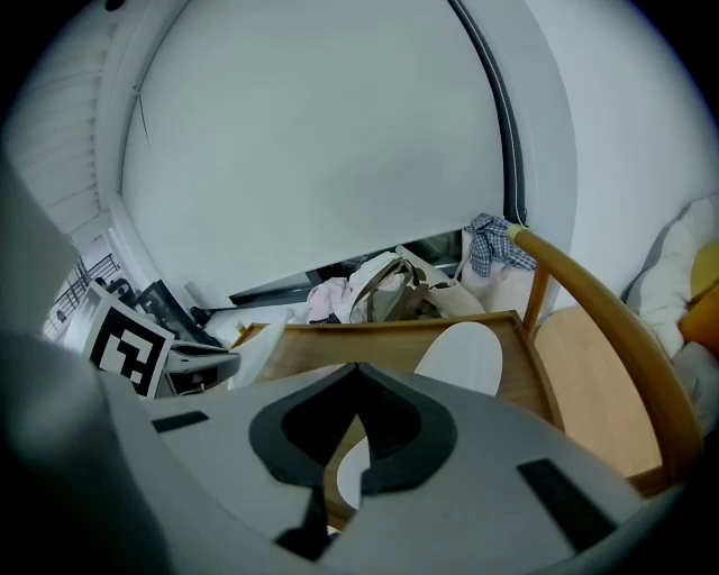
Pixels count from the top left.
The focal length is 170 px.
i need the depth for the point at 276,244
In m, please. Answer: 0.700 m
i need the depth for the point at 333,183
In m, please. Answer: 0.528 m
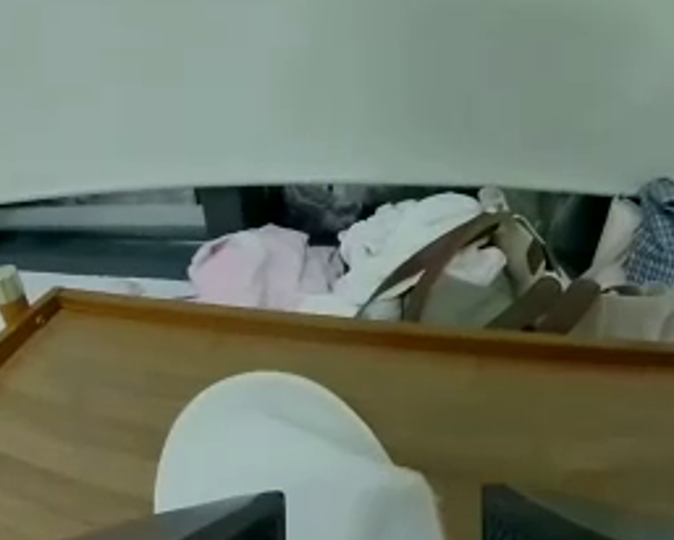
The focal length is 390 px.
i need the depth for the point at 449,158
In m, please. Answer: 0.588 m
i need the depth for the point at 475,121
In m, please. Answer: 0.552 m
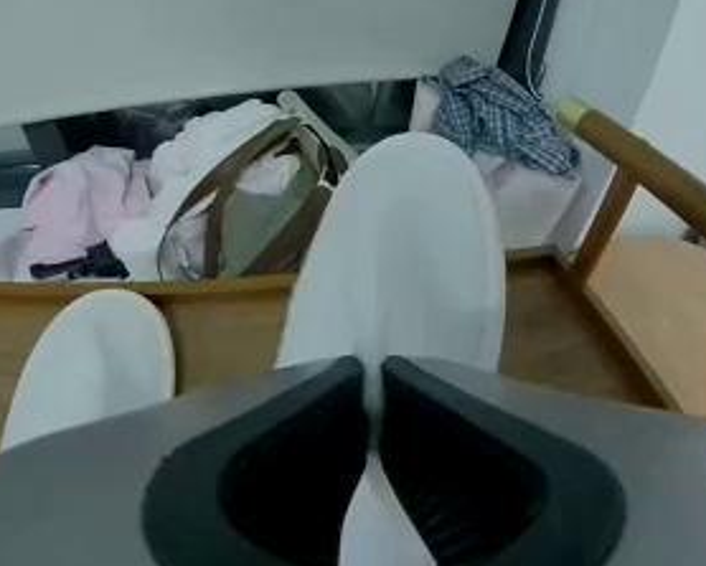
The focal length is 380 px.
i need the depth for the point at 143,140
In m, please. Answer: 0.727 m
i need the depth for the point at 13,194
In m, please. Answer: 0.648 m
